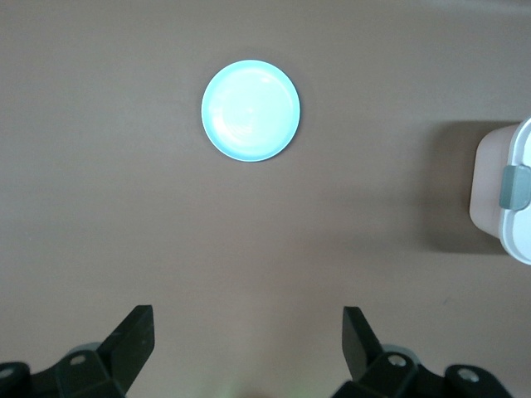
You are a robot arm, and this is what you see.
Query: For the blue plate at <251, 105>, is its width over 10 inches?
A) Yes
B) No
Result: B
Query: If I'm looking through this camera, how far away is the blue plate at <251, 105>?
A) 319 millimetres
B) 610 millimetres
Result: B
